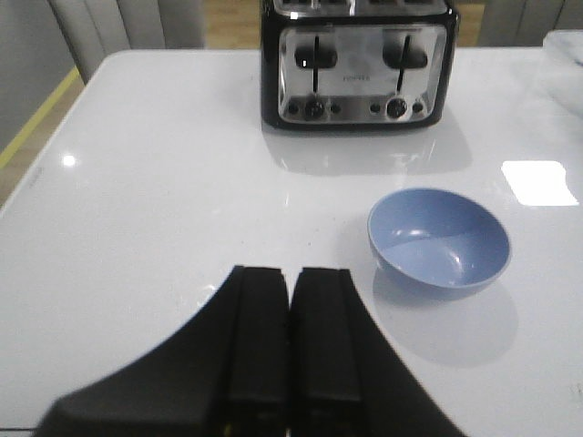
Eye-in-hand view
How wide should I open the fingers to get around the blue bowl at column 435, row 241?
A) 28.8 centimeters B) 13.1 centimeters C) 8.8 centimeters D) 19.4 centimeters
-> B
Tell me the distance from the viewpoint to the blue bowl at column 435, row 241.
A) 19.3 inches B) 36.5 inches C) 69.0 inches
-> A
